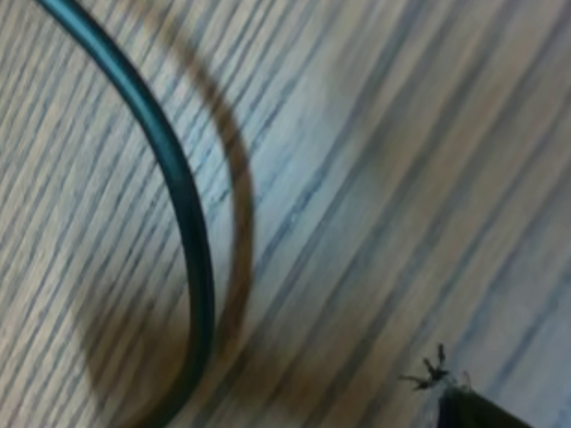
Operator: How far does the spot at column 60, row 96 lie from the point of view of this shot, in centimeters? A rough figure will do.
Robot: Somewhere near 13 centimeters.
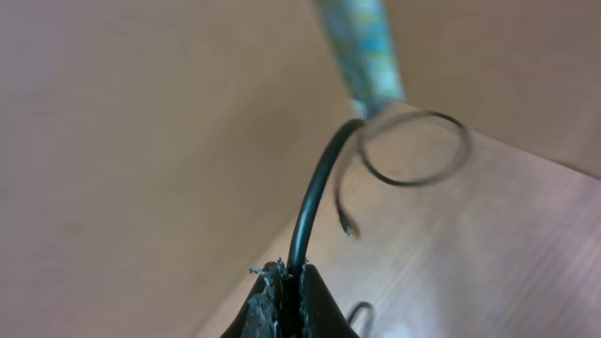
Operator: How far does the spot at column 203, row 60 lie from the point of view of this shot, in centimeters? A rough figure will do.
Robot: Somewhere near 27 centimeters.
